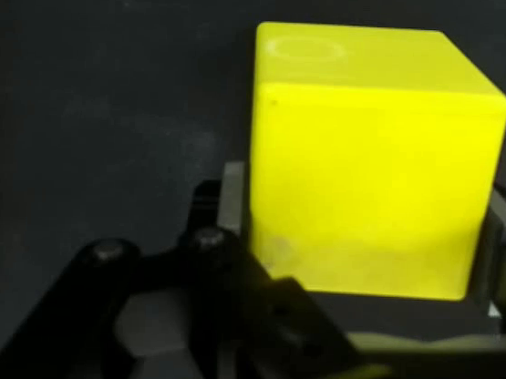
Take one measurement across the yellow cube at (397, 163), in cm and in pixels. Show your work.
Real span ≈ 5.2 cm
Edge pixels: (249, 154), (496, 170)
Apparent span = √((496 - 249)² + (170 - 154)²) = 248 px
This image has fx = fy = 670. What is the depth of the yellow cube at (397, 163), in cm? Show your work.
Depth = focal length × real span / apparent span = 670 × 5.2 / 248 = 14.0 cm
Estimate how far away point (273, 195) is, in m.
0.144
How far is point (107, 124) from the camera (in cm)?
21.3
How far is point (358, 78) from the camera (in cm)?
14.2
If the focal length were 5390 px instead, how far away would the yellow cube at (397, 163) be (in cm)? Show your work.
Depth = focal length × real span / apparent span = 5390 × 5.2 / 248 = 113.0 cm
